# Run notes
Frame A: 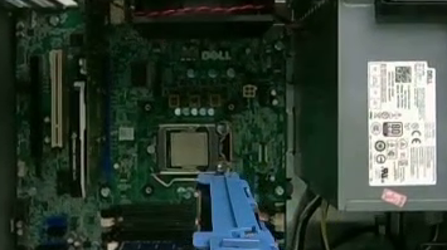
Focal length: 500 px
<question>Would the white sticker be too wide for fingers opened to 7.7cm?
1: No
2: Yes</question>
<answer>1</answer>
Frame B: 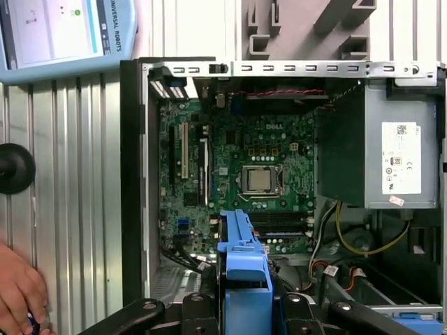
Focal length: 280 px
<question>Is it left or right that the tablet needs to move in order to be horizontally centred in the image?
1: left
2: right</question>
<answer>2</answer>
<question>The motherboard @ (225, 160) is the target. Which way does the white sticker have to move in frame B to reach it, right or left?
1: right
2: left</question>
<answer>2</answer>
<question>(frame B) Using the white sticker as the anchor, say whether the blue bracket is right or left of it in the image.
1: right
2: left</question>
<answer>2</answer>
